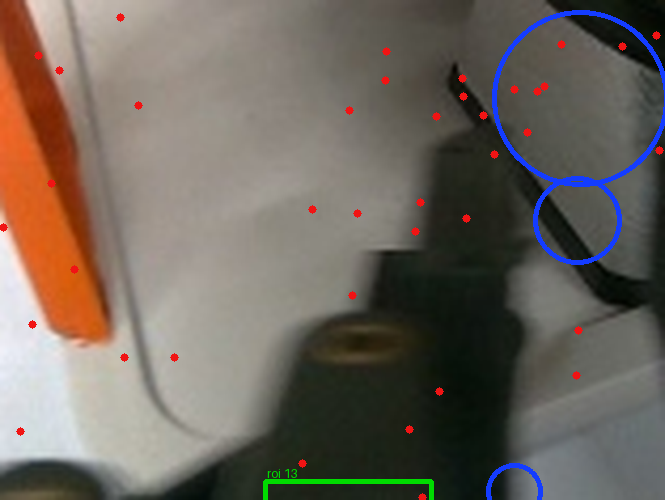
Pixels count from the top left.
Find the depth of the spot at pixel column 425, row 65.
0.152 meters

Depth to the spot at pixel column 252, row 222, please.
0.139 meters

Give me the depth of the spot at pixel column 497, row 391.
0.082 meters

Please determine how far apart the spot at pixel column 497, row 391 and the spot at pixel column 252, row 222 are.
0.065 meters

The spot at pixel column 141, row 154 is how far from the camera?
0.147 meters

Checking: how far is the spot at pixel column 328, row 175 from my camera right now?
0.142 meters

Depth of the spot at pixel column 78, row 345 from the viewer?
0.130 meters

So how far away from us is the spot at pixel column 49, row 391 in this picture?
0.139 meters

